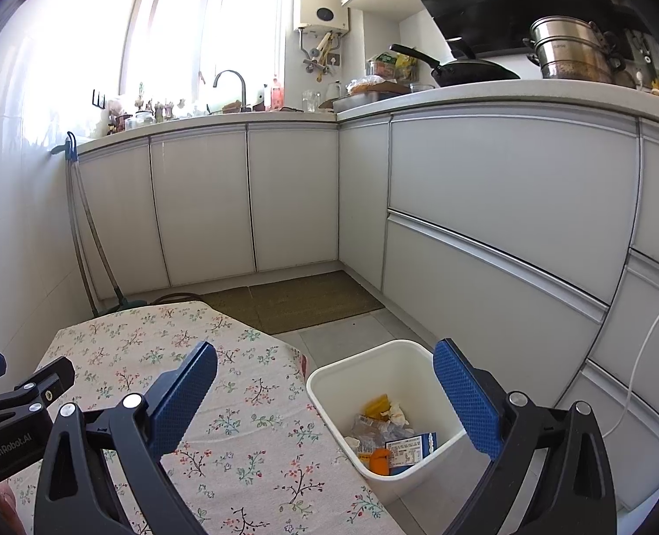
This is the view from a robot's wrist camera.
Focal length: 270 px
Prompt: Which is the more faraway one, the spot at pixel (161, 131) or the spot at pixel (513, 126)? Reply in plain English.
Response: Of the spot at pixel (161, 131) and the spot at pixel (513, 126), the camera is farther from the spot at pixel (161, 131).

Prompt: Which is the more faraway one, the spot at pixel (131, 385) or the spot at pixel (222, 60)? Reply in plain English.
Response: Of the spot at pixel (131, 385) and the spot at pixel (222, 60), the camera is farther from the spot at pixel (222, 60).

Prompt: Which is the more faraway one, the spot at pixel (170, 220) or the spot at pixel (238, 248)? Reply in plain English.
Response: Of the spot at pixel (170, 220) and the spot at pixel (238, 248), the camera is farther from the spot at pixel (238, 248).

